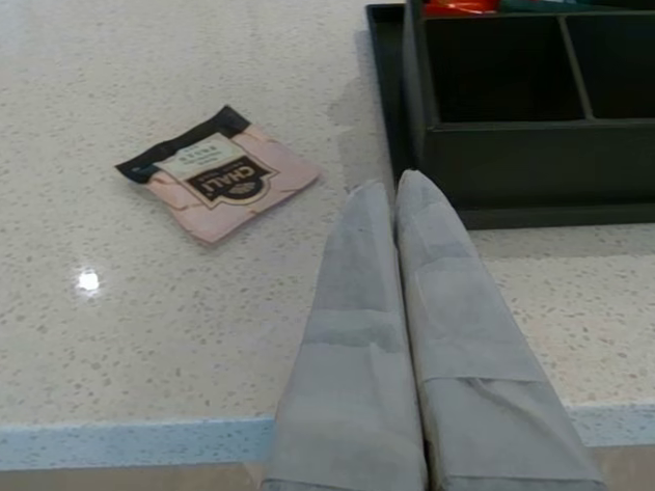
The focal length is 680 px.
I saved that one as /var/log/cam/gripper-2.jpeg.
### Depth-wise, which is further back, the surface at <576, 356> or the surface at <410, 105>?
the surface at <410, 105>

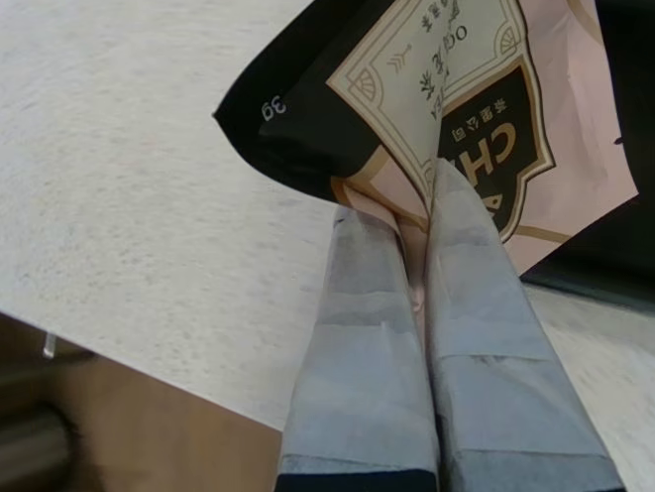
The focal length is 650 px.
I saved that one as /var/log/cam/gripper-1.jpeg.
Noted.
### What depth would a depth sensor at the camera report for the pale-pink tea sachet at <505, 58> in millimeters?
129 mm

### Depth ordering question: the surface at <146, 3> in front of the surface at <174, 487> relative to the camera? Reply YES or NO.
YES

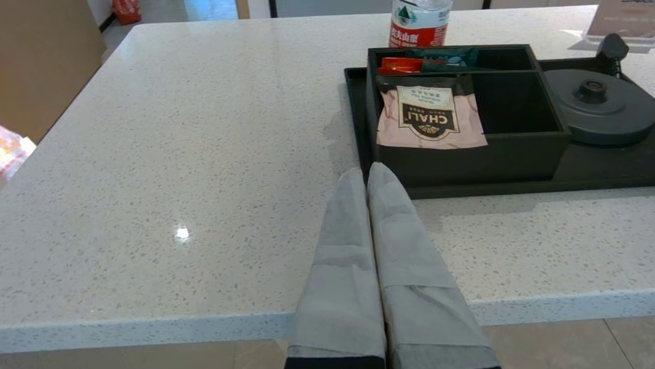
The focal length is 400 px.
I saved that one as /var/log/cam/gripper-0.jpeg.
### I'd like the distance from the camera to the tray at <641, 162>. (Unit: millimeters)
400 mm

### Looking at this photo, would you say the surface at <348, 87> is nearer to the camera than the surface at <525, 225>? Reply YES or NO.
NO

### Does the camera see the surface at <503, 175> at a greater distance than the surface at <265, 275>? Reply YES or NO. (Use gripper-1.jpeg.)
NO

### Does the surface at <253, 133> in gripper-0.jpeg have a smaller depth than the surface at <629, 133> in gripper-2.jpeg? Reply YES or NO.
NO

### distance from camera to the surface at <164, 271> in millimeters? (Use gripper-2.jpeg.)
353 mm

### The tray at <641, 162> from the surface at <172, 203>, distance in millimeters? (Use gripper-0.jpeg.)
464 mm

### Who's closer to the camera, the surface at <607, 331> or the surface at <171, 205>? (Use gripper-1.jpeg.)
the surface at <607, 331>

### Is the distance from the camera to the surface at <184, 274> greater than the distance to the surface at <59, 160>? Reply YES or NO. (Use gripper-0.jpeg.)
NO

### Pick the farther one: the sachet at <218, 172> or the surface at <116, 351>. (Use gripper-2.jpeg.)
the sachet at <218, 172>

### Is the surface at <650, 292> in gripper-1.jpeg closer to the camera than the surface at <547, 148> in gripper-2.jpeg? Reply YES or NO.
YES

